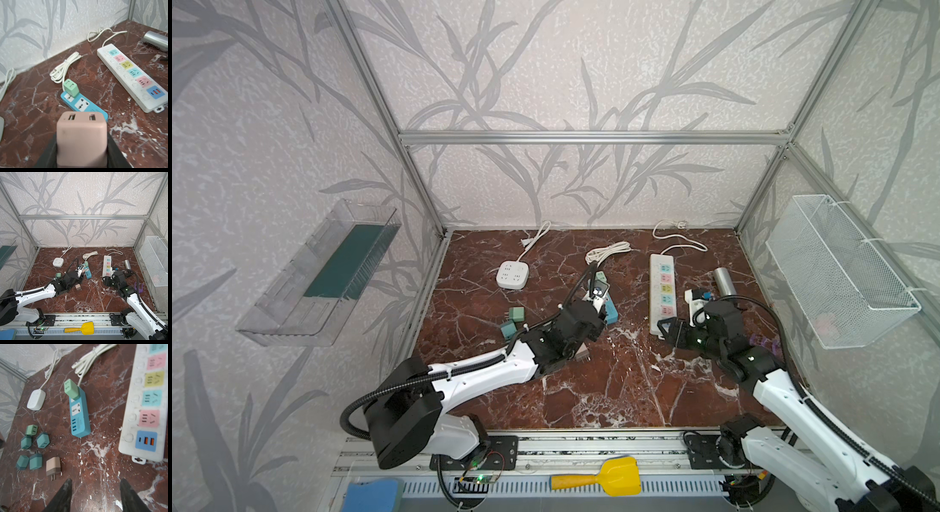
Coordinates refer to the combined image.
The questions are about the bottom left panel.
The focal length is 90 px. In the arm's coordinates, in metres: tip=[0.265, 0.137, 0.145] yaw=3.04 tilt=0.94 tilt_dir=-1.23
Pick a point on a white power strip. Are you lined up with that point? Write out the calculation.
White power strip: pixel (151, 402)
Where the gripper would land, going straight down: (126, 473)
Offset right in the image ≈ 0.072 m
Offset up in the image ≈ 0.128 m
Image right, in the arm's axes = (cos(yaw), sin(yaw)) = (cos(3.04), sin(3.04)) = (-0.995, 0.101)
Image up, in the arm's axes = (-sin(yaw), cos(yaw)) = (-0.101, -0.995)
Move = offset right · image right + offset up · image up = 0.072 · (-0.995, 0.101) + 0.128 · (-0.101, -0.995) = (-0.085, -0.120) m
Goal = tip + move = (0.265, 0.137) + (-0.085, -0.120) = (0.180, 0.017) m
Distance to move = √((-0.085)² + (-0.120)²) = 0.147 m
Lined up (within 0.02 m)? 0.147 ≥ 0.02, so no
